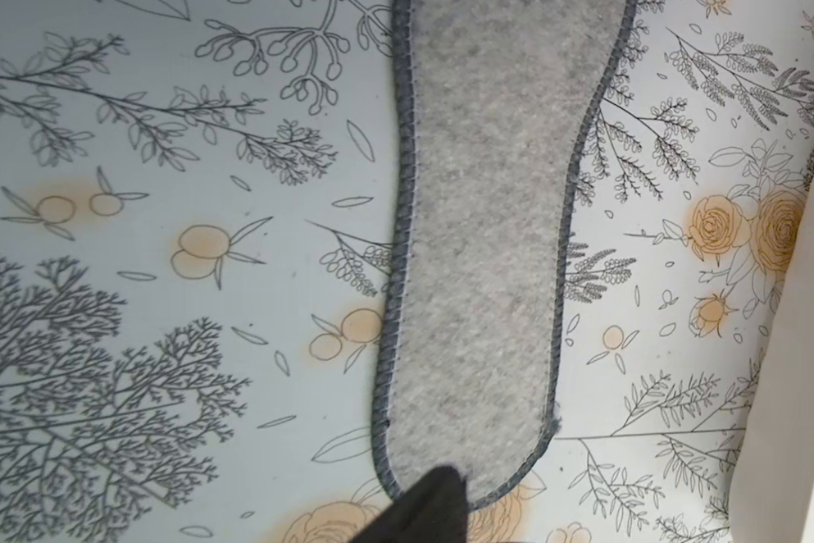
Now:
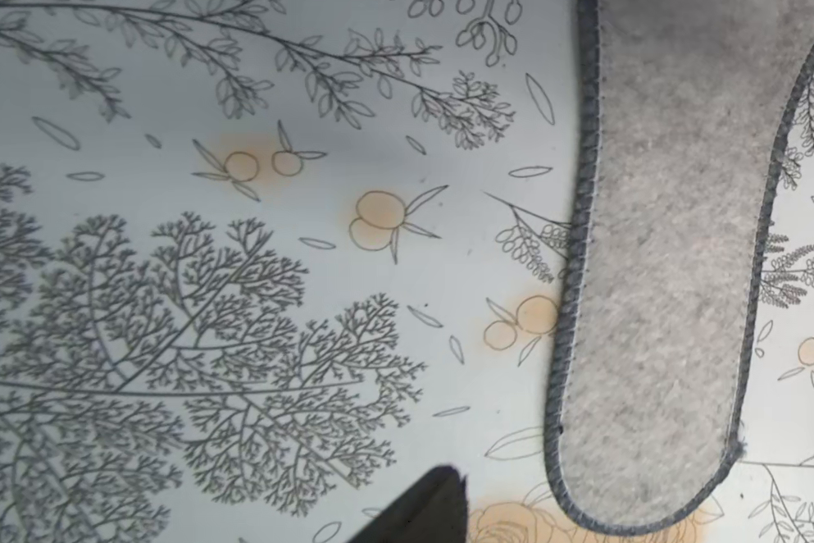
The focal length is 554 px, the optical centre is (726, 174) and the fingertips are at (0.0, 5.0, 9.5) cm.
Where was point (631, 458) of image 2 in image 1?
[456, 442]
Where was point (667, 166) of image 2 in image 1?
[477, 189]
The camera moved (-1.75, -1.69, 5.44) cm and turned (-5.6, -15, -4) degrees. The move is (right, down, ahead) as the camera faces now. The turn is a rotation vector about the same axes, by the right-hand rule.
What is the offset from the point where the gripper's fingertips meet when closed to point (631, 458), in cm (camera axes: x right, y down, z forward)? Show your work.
Match in image 1: (456, 442)
Lens distortion: small
Corrected for the turn = (456, 442) rotated by (5.6, 15, 4) degrees = (611, 346)
Shift in y = 346 - 458 = -112 px
Pixels from centre = 346 - 174 = 172 px
Depth = (focal length × move down - pixels from centre × move ahead) / shift = (554 × (-1.69) - 172 × 5.44) / (-112) = (-936.26 - 935.68) / (-112) = -1871.94 / (-112) = 16.7 cm
Right of the camera ≈ -2.9 cm
Down from the camera ≈ 8.0 cm
From the fingertips = (right, down, depth) - fingertips = (-2.9, 8.0, 16.7) - (0.0, 5.0, 9.5) = (-2.9, 3.0, 7.2) cm
Between the fingers? no
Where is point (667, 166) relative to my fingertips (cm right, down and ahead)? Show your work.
Match in image 1: (477, 189)
Lens distortion: small
Corrected for the turn = (477, 189) rotated by (5.6, 15, 4) degrees = (637, 124)
Shift in y = 124 - 166 = -42 px
Pixels from centre = 124 - 174 = -50 px
Depth = (focal length × move down - pixels from centre × move ahead) / shift = (554 × (-1.69) - (-50) × 5.44) / (-42) = (-936.26 - (-272)) / (-42) = -664.26 / (-42) = 15.8 cm
Right of the camera = (x - centre x) × depth / focal length = (667 - 726) × 15.8 / 554 = -1.7 cm
Down from the camera = (y - centre y) × depth / focal length = (166 - 174) × 15.8 / 554 = -0.2 cm
From the fingertips = (right, down, depth) - fingertips = (-1.7, -0.2, 15.8) - (0.0, 5.0, 9.5) = (-1.7, -5.2, 6.3) cm
Between the fingers? no
